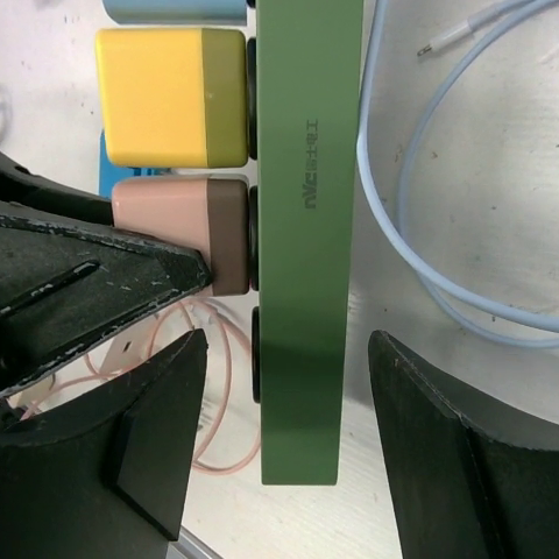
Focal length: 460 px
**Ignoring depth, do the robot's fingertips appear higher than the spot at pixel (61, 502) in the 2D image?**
yes

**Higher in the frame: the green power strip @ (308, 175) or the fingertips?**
the green power strip @ (308, 175)

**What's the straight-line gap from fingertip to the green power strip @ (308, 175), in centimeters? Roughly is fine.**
5 centimetres

